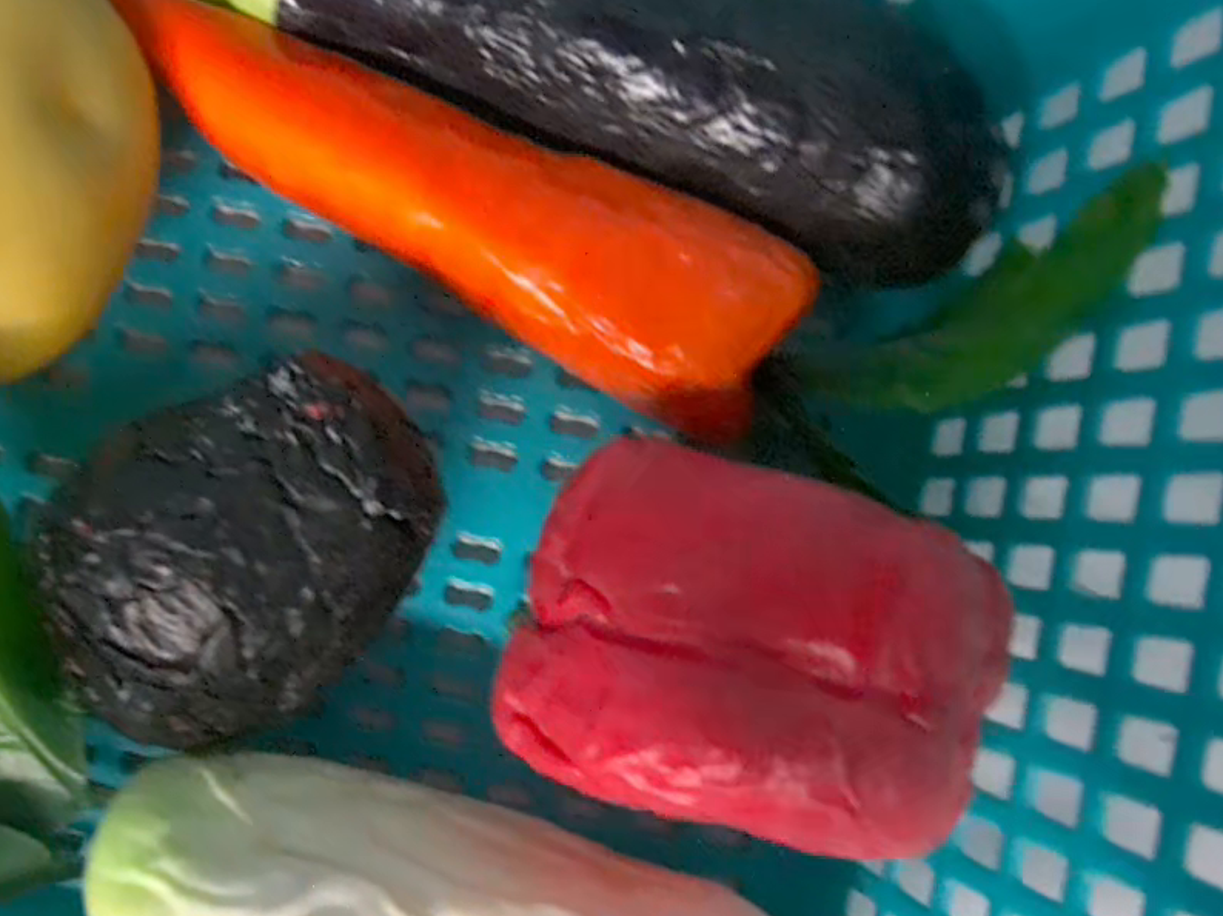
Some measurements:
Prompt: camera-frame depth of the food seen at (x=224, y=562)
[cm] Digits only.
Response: 15.9

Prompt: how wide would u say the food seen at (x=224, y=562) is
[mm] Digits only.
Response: 66

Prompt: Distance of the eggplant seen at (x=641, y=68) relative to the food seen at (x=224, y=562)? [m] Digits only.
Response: 0.104

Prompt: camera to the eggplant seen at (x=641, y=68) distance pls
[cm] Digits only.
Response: 17.6

